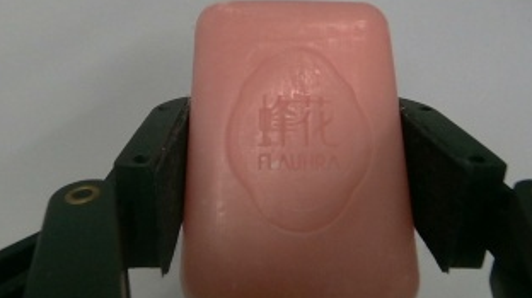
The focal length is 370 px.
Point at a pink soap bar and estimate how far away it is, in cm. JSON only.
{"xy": [299, 227], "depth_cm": 7.5}
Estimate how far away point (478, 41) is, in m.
0.186
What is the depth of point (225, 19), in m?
0.087
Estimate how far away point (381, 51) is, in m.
0.088
